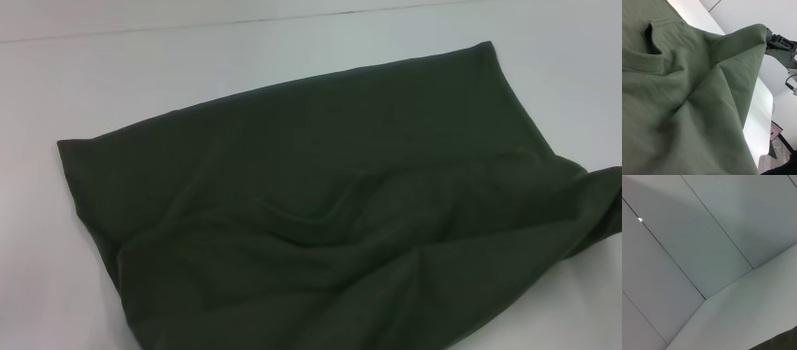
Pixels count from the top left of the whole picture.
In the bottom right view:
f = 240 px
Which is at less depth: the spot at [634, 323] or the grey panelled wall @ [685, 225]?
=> The spot at [634, 323].
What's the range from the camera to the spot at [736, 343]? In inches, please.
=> 25.3 inches.
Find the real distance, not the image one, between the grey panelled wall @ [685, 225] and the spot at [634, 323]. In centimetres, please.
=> 57.8 centimetres.
